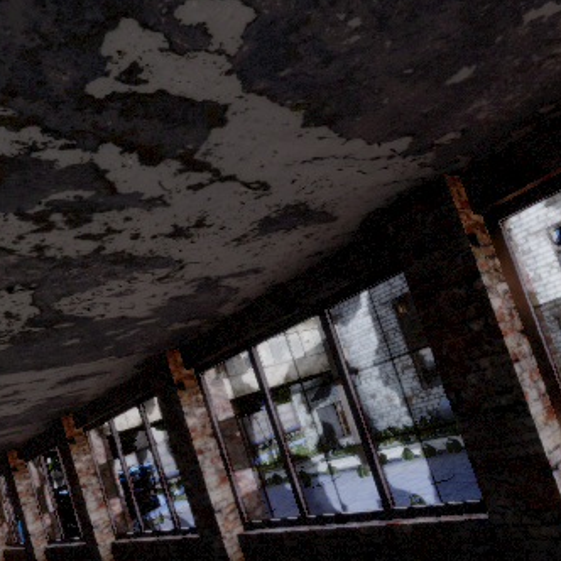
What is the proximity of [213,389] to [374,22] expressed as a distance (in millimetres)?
5878

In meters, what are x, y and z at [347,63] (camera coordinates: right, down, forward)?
(0.27, -0.82, 2.20)

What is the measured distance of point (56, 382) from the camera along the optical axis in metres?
6.80

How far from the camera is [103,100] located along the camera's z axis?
6.57 ft

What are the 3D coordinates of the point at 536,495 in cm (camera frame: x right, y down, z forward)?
(175, 147, 339)

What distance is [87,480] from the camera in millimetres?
10112

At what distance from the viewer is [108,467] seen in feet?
34.2

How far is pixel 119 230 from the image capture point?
10.1 feet

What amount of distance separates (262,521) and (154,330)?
2.72m

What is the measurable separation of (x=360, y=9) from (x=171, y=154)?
0.99 metres

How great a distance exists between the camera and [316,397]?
3169 cm

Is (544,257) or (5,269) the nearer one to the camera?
(5,269)

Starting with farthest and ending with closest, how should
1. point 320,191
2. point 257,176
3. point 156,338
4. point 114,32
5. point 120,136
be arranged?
point 156,338 → point 320,191 → point 257,176 → point 120,136 → point 114,32

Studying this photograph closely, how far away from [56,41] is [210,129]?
75cm

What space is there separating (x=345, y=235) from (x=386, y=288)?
2502cm

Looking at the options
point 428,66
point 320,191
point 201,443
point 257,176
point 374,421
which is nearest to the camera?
point 428,66

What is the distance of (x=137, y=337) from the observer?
5751mm

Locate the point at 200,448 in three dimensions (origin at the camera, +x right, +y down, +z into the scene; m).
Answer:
(-1.00, 2.17, 6.80)

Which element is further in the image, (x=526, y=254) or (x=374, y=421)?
(x=374, y=421)

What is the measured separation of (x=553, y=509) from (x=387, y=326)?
26.1 m

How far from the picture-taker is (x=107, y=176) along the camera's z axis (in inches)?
98.0

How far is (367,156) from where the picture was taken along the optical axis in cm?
310

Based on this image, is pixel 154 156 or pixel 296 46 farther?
pixel 154 156
